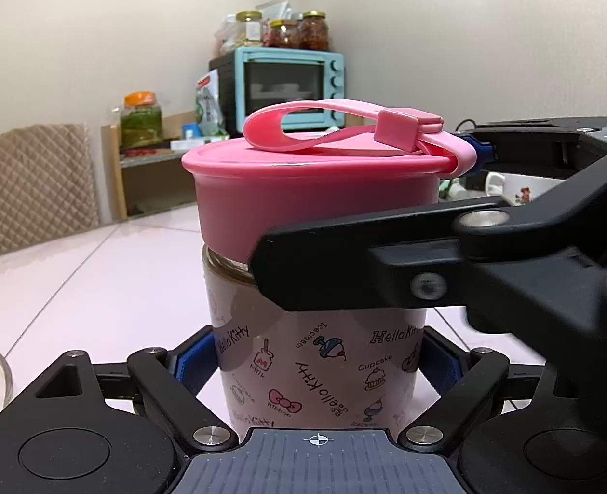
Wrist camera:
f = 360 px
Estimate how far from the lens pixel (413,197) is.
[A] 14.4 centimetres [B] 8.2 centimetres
B
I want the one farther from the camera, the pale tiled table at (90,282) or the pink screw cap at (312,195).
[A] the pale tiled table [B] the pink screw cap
A
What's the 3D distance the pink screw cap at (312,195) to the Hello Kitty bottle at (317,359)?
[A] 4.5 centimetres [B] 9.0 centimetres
A
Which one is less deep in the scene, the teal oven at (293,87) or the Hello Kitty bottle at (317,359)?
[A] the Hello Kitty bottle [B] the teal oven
A
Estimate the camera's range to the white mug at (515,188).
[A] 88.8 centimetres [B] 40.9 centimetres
B
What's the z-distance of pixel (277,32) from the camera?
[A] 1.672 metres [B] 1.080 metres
B
